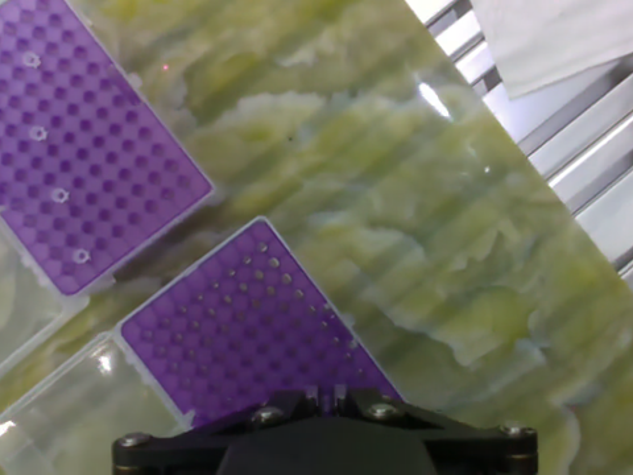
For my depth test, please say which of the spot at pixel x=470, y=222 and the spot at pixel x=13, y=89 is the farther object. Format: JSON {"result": "spot at pixel x=470, y=222"}
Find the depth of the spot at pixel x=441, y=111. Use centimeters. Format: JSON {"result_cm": 31.1}
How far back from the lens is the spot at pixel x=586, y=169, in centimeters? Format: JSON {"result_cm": 31.3}
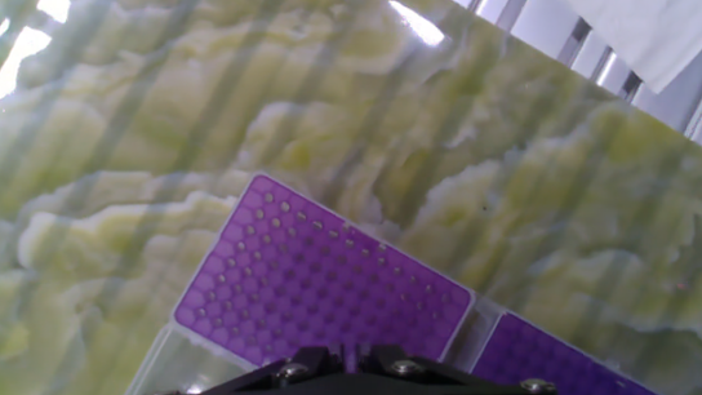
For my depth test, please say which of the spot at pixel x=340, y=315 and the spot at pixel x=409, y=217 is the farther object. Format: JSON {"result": "spot at pixel x=409, y=217"}
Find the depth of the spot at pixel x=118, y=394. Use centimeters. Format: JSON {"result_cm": 31.6}
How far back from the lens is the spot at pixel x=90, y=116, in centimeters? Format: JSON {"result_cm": 31.7}
